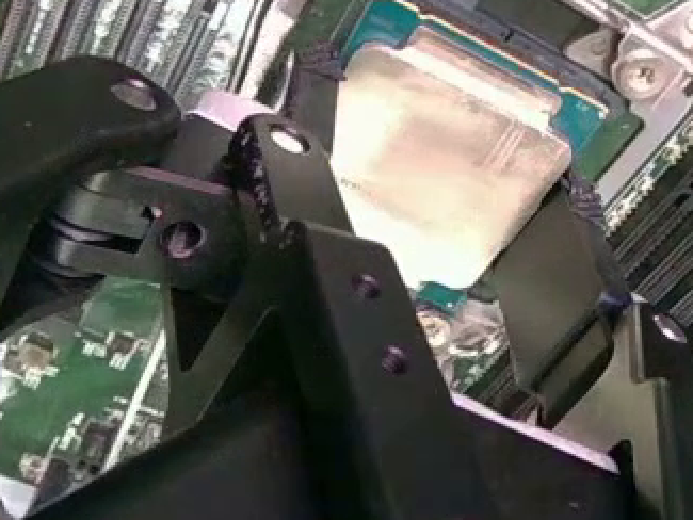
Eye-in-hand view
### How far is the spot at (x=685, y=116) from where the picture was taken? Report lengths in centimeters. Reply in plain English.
The distance from the camera to the spot at (x=685, y=116) is 15.3 centimeters.

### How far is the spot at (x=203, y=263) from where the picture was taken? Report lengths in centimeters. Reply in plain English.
The distance from the camera to the spot at (x=203, y=263) is 10.6 centimeters.

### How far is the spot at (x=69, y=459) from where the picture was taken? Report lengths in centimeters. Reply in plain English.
The distance from the camera to the spot at (x=69, y=459) is 22.6 centimeters.

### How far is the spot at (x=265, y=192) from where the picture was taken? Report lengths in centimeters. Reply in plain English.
The distance from the camera to the spot at (x=265, y=192) is 10.1 centimeters.

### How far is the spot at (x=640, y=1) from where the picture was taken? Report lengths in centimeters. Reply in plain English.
The distance from the camera to the spot at (x=640, y=1) is 14.1 centimeters.

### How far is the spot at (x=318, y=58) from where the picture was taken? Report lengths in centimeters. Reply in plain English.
The distance from the camera to the spot at (x=318, y=58) is 13.5 centimeters.

